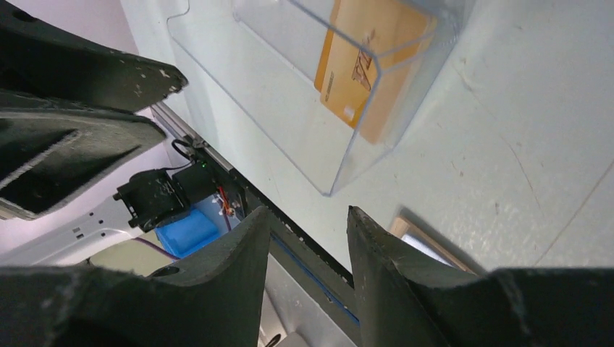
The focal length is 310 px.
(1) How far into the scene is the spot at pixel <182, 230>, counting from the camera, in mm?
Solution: 770 mm
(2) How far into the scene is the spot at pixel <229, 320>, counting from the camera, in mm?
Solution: 69 mm
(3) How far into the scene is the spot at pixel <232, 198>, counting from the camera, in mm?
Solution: 528 mm
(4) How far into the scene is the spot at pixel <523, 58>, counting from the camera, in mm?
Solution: 132 mm
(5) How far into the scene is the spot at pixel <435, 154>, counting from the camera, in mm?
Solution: 189 mm
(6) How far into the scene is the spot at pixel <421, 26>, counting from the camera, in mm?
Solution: 158 mm
